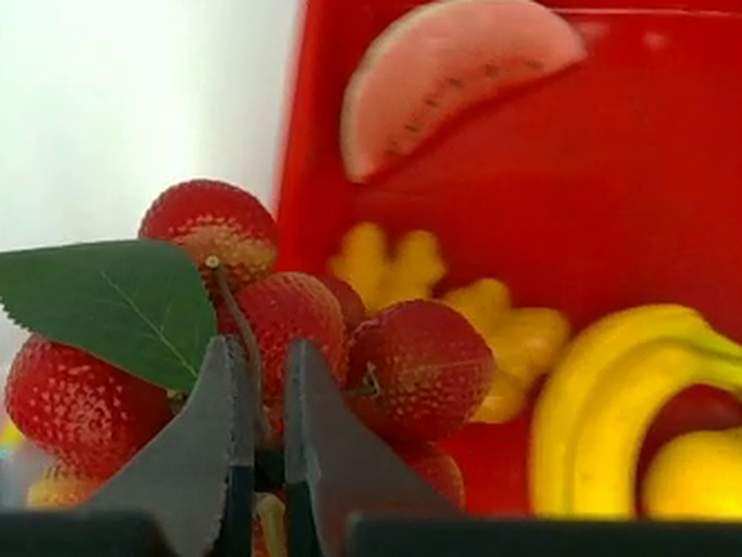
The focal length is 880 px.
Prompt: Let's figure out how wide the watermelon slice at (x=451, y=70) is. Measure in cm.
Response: around 6.4 centimeters

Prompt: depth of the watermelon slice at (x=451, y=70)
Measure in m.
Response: around 0.489 meters

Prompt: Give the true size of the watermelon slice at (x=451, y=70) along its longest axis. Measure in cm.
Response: around 13.2 centimeters

